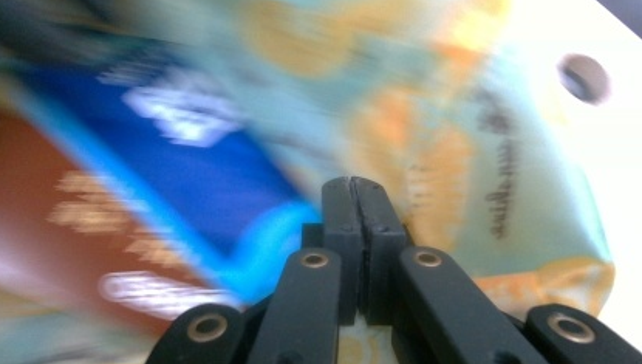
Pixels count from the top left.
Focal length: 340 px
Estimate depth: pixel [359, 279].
It's 83 mm away.
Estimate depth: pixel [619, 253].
It's 218 mm away.
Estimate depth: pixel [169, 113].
It's 146 mm away.
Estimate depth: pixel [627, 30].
It's 296 mm away.
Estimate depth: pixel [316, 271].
It's 68 mm away.
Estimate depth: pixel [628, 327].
It's 202 mm away.
